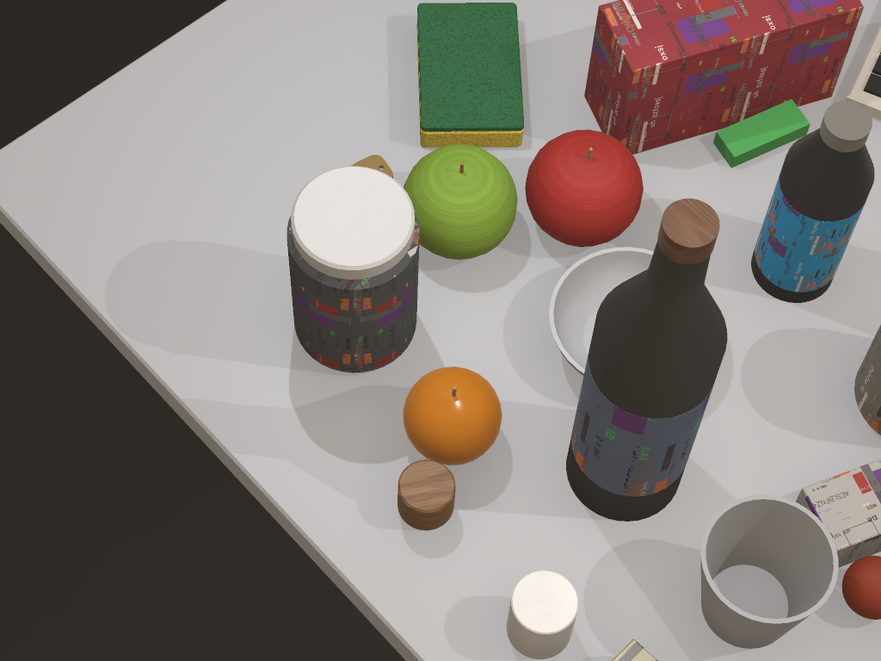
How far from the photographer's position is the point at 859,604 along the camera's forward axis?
113.1cm

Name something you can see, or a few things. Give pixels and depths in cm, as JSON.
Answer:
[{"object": "bottle", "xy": [816, 206], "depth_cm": 116.4}, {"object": "jar", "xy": [354, 268], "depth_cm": 111.3}]

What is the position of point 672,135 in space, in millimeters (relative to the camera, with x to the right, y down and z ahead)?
(168, -141, 1320)

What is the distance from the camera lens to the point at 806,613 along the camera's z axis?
3.514ft

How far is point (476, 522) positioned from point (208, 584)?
0.825 m

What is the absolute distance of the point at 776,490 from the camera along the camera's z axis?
1197 mm

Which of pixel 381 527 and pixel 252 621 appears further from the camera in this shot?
pixel 252 621

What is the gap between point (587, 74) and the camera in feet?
4.456

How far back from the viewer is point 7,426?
6.656 ft

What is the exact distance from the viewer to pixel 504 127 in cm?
130.0

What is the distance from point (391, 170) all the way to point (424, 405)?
0.221 m

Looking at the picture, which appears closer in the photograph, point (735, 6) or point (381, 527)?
point (381, 527)

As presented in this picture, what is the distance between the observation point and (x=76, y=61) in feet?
7.470

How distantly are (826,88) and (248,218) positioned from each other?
43.5 centimetres

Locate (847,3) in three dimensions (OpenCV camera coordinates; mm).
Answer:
(282, -227, 1263)

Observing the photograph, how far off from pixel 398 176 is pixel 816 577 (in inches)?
16.45

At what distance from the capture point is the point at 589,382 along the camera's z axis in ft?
3.520

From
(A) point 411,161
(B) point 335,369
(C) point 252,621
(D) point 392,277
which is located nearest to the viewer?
(D) point 392,277
